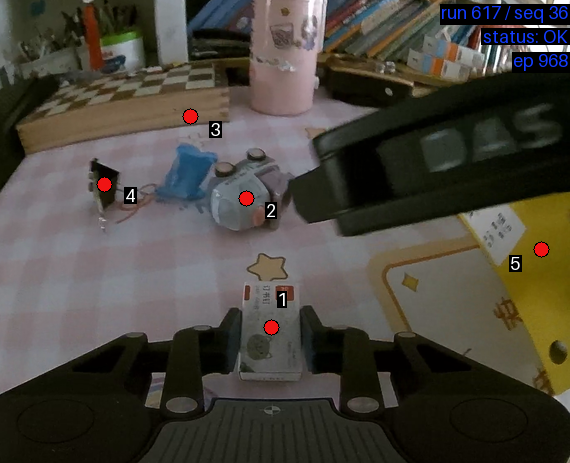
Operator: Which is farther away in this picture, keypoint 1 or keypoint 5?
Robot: keypoint 5
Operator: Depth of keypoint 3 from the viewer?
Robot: about 331 mm
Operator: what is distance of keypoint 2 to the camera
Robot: about 199 mm
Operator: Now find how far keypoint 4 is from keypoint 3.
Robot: about 156 mm
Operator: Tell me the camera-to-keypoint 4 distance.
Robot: about 211 mm
